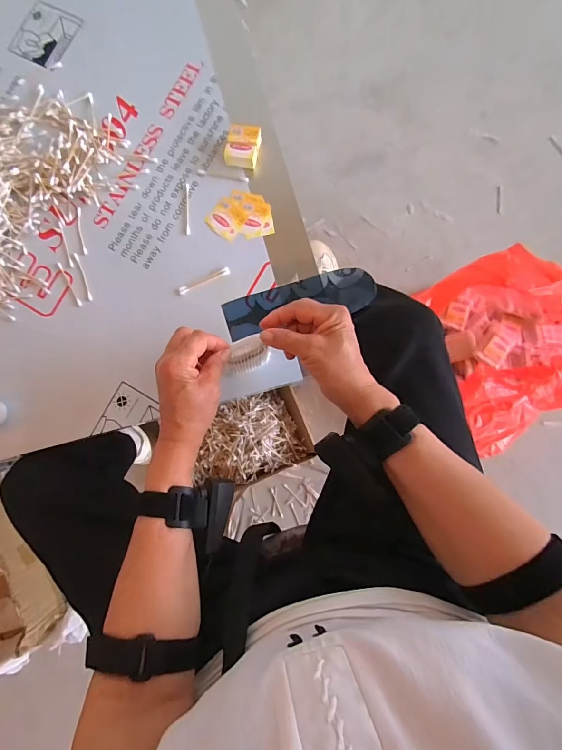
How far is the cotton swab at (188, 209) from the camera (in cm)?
49.9
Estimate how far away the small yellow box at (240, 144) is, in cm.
48.6
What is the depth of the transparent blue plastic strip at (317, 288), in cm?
47.2
